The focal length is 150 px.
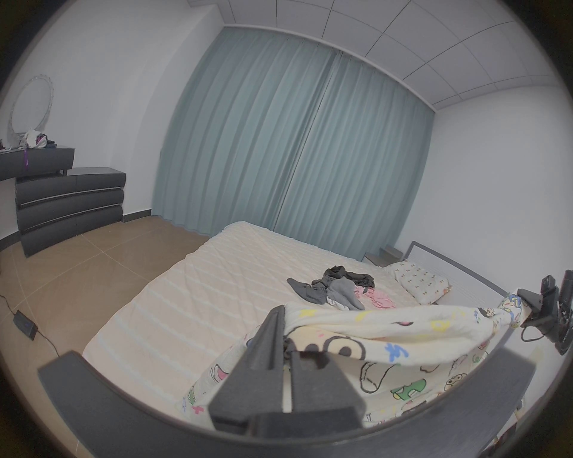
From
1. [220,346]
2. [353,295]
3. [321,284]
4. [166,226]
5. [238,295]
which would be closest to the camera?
[220,346]

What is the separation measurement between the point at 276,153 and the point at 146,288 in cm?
161.1

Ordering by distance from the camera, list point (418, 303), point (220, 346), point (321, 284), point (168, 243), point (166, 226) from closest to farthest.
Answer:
point (220, 346) → point (321, 284) → point (418, 303) → point (168, 243) → point (166, 226)

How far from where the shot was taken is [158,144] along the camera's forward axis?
1384 mm

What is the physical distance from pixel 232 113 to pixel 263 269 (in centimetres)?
171.5

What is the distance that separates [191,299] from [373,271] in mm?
1510

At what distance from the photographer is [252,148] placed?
1.568 m

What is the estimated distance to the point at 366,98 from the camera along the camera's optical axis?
1.405 m

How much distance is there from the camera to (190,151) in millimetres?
1530

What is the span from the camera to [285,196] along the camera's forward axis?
169.3 cm

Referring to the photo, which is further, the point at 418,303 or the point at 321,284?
the point at 418,303

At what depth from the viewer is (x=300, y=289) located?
0.708 meters

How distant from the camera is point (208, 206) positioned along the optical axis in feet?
5.629

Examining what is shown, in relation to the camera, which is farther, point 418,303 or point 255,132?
point 255,132

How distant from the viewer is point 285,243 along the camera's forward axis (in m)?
1.328

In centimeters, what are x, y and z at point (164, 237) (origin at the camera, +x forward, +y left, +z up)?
(142.6, 131.6, -9.3)

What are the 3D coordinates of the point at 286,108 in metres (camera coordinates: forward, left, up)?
(1.447, -0.009, 1.328)

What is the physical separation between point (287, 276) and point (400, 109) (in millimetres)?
2460

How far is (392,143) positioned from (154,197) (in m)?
3.146

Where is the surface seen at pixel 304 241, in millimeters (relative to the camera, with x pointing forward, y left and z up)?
(1827, -222, -151)

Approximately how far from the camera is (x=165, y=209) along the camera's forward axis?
1699 mm

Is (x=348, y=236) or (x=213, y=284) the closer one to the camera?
(x=213, y=284)

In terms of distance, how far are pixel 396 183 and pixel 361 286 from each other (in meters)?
1.563
